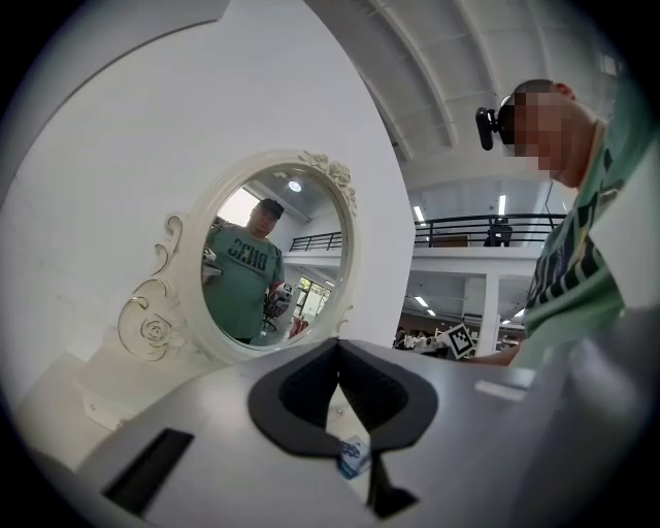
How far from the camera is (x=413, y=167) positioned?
13.488ft

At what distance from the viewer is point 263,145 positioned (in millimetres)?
340

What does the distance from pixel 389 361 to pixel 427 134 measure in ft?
18.717

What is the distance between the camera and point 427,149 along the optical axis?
366.4cm

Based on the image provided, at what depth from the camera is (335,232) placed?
2.016ft

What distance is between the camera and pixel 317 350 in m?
0.088

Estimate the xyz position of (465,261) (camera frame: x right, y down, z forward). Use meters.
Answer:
(2.457, -0.033, 2.354)

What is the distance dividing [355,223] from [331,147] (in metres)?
0.313

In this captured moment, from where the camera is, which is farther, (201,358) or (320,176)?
(320,176)

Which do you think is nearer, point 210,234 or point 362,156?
point 210,234

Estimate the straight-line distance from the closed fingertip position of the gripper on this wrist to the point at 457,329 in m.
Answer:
0.333

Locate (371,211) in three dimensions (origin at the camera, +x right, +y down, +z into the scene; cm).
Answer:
(19.4, -25.1, 72.7)

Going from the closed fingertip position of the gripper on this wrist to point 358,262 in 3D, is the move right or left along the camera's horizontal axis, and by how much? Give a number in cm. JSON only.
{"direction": "right", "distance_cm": 10.0}

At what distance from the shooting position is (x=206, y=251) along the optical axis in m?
0.290

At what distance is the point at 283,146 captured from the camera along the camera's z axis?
14.96 inches

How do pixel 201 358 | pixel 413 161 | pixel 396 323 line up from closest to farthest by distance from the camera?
pixel 201 358
pixel 396 323
pixel 413 161

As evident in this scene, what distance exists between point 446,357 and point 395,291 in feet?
2.527

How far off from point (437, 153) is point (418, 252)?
339.8 cm

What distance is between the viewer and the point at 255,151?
0.326 meters

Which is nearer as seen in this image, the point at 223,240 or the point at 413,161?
the point at 223,240

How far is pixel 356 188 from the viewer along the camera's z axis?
0.636 m

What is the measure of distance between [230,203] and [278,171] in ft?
0.561

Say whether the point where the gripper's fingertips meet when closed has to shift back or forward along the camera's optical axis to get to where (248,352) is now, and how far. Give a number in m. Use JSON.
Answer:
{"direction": "forward", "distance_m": 0.231}

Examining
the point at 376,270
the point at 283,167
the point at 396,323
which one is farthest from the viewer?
the point at 396,323

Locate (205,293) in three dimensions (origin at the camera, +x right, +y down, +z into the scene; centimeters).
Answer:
(-28.6, 6.9, 29.4)

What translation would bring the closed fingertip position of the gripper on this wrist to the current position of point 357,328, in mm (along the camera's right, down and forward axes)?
(105, 239, 551)

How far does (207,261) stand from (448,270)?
333.9 cm
